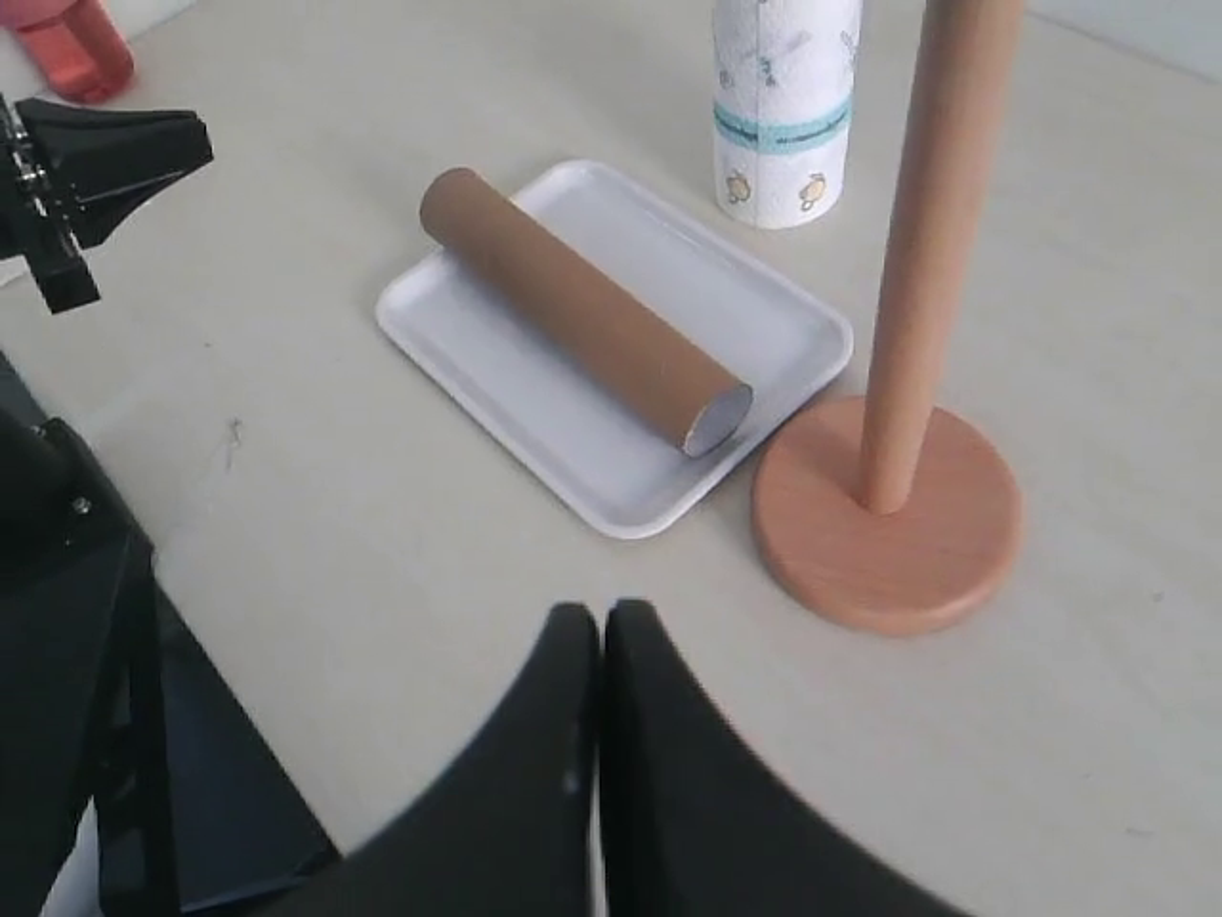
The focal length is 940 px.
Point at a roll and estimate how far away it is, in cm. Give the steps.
Location: (783, 52)
Edges: (715, 114), (850, 114)
Span in the image = 850 − 715 = 135 px
Actual span ≈ 7.9 cm
Distance from the camera = focal length × actual span ÷ span in the image = 940 × 7.9 ÷ 135 = 55.0 cm
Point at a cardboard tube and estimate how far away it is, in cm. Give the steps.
Location: (631, 352)
Edges: (556, 342), (607, 277)
Span in the image = √((607 − 556)² + (342 − 277)²) = 83 px
Actual span ≈ 4.7 cm
Distance from the camera = focal length × actual span ÷ span in the image = 940 × 4.7 ÷ 83 = 53.2 cm
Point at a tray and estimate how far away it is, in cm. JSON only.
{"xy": [787, 344], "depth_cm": 54.9}
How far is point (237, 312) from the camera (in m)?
0.636
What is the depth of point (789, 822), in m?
0.071
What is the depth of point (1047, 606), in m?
0.444
